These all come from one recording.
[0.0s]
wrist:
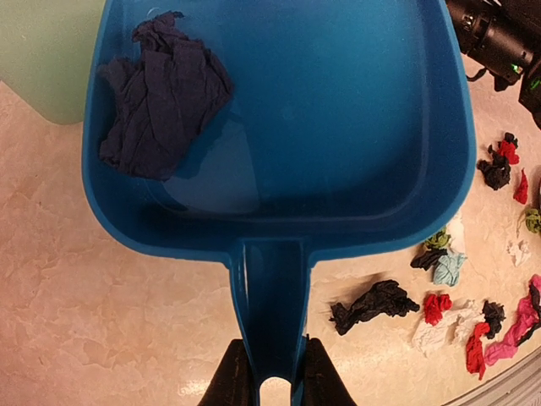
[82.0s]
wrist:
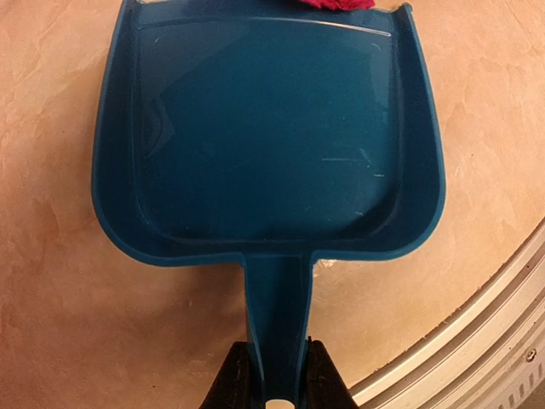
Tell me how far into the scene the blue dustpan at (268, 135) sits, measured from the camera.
113 mm.
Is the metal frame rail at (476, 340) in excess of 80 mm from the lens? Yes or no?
Yes.
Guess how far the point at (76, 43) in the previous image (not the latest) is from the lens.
185 mm.
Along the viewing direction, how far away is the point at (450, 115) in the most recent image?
120 mm.
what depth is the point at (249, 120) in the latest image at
112 mm.
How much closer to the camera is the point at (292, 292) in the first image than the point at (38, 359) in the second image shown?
32 mm.
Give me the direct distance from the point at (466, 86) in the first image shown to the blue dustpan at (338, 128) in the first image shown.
43 mm.
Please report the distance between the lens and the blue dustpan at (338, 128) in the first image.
93 mm.
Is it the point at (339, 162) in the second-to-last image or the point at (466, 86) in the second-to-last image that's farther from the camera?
The point at (339, 162) in the second-to-last image.
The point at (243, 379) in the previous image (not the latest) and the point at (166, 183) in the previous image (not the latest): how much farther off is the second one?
26 mm.
